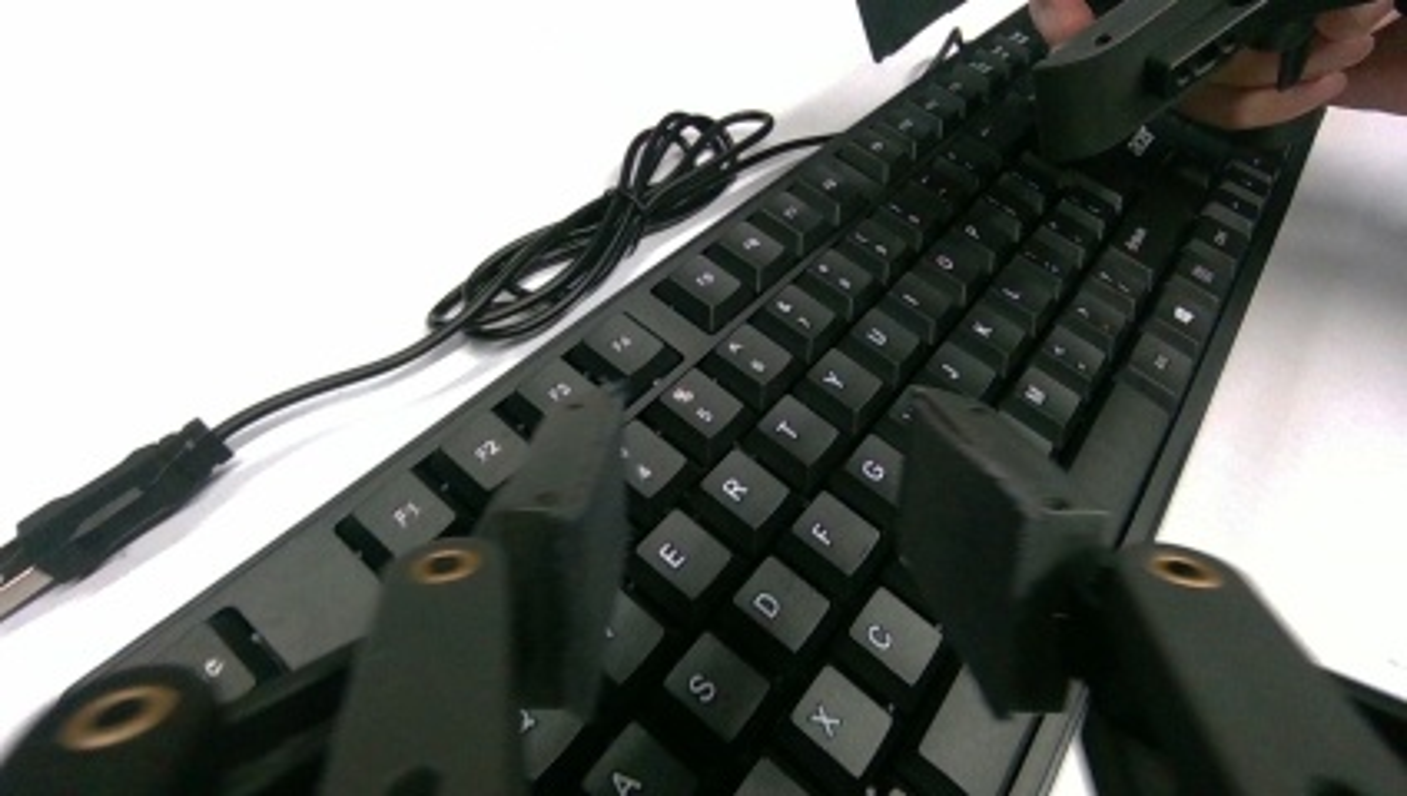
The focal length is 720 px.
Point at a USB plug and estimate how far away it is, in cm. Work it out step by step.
Location: (84, 522)
Endpoints: (85, 485), (121, 544)
Size in pixels = sqrt((121 - 85)^2 + (544 - 485)^2) = 69 px
Real size ≈ 1.3 cm
Depth = focal length * real size / size in pixels = 720 * 1.3 / 69 = 13.6 cm
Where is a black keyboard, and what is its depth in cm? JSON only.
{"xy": [944, 263], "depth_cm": 19.2}
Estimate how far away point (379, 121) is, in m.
0.23
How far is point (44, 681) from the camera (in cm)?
12.2
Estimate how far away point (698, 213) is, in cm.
22.2
